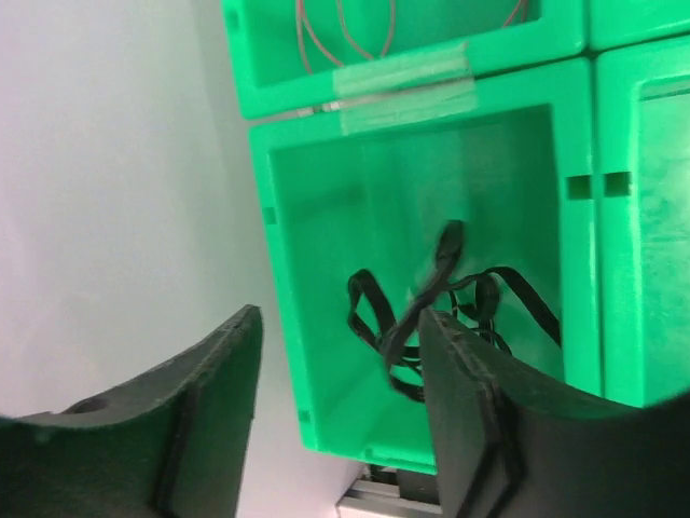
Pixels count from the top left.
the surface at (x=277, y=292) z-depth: 19.6 centimeters
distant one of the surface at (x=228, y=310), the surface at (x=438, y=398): The surface at (x=228, y=310)
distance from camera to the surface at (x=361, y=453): 22.3 centimeters
